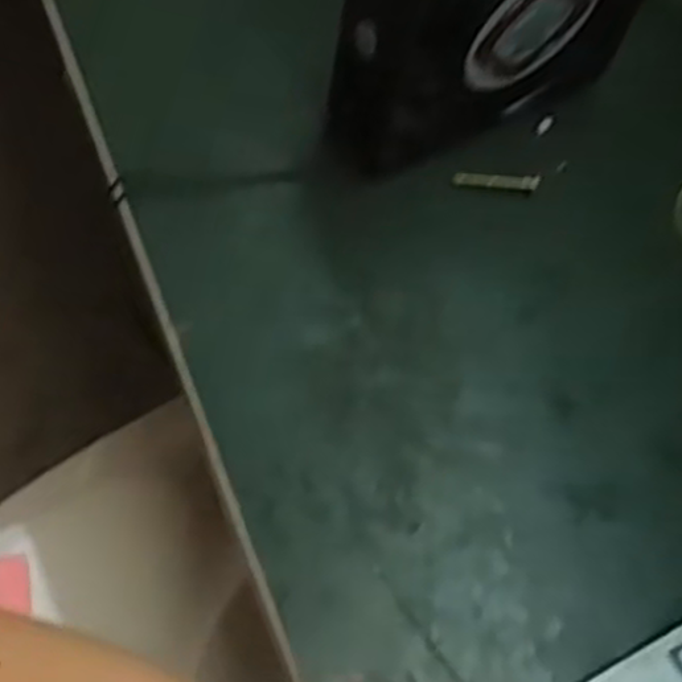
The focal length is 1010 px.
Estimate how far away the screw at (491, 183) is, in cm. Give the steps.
Endpoints: (451, 181), (539, 184)
Physical size ≈ 3.6 cm
Size in the image = sqrt((539 - 451)^2 + (184 - 181)^2) = 88 px
Depth = focal length * physical size / size in the image = 1010 * 3.6 / 88 = 41.3 cm
